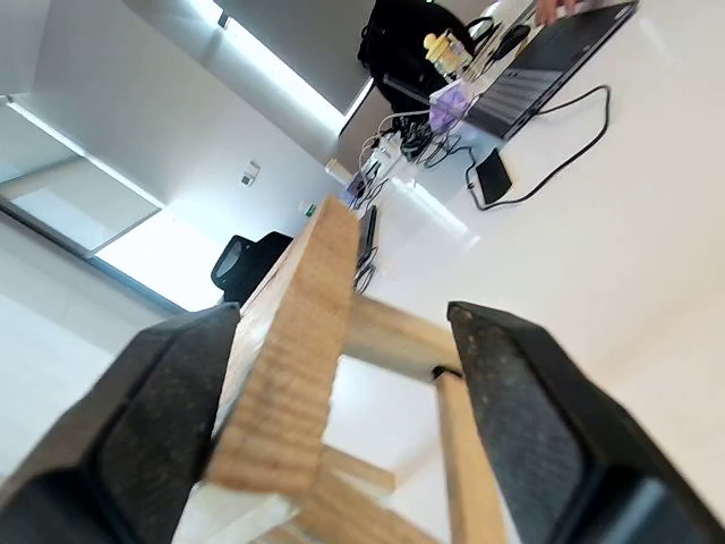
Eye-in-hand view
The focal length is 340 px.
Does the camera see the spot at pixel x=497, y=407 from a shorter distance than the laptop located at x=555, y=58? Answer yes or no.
yes
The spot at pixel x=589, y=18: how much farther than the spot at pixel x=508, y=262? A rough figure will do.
185 mm
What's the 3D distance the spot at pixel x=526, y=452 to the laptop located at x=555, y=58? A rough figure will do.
782 mm
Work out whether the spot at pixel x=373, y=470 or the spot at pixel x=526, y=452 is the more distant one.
the spot at pixel x=373, y=470
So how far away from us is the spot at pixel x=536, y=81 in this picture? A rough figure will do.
627 mm
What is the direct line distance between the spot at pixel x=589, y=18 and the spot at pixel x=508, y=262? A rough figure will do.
532 mm
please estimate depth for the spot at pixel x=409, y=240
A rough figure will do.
720 mm
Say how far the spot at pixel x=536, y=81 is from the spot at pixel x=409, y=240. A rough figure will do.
362 mm
